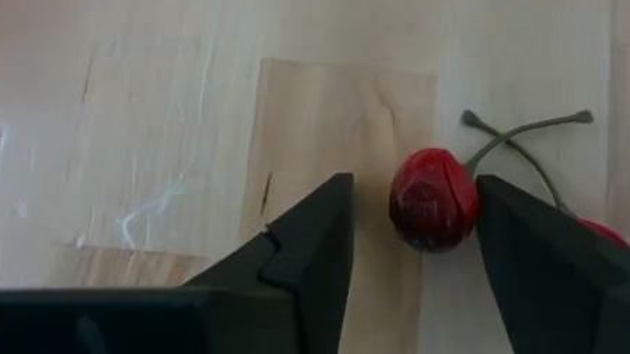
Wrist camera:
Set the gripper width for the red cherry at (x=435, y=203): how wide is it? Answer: 0.020 m
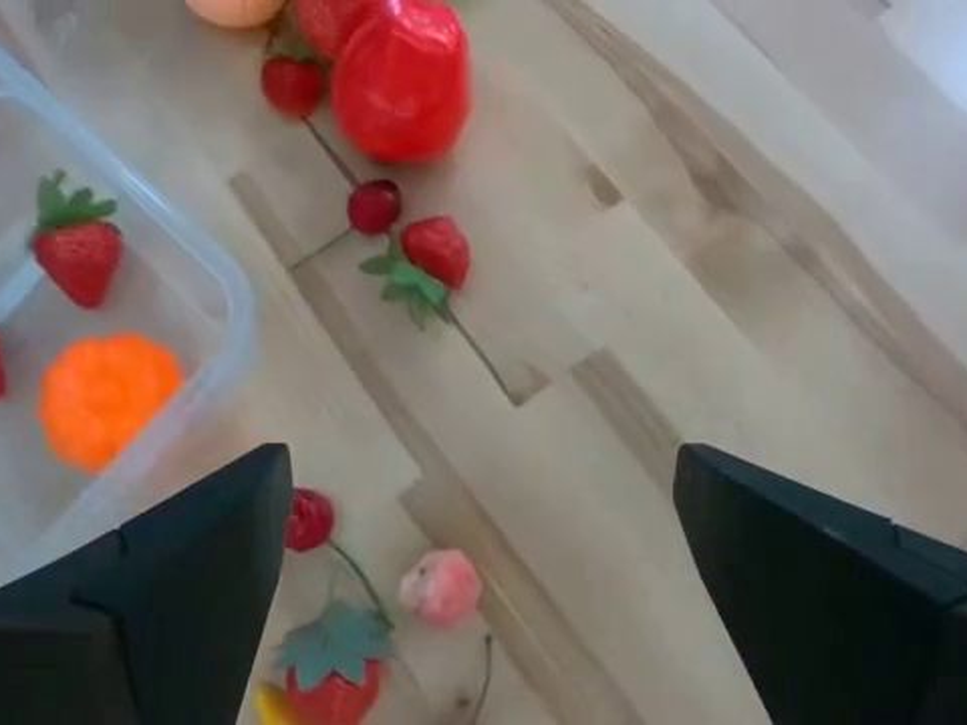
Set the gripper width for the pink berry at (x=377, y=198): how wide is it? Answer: 0.022 m
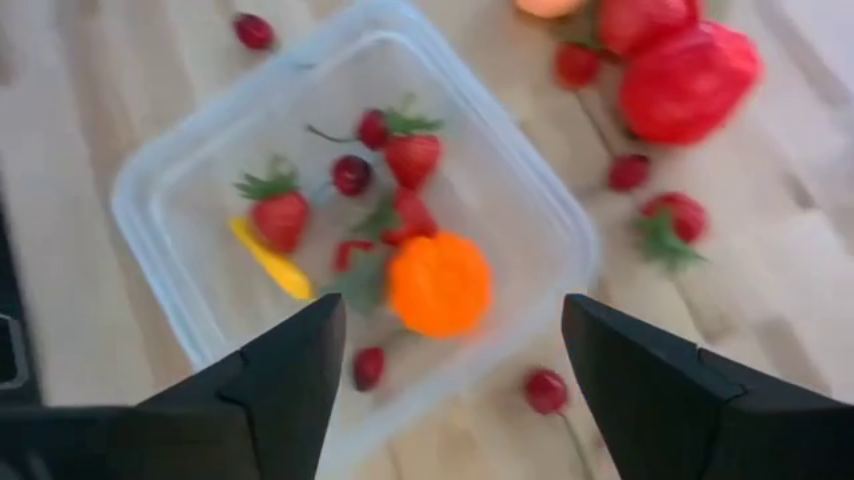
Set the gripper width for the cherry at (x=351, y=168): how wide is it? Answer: 0.022 m
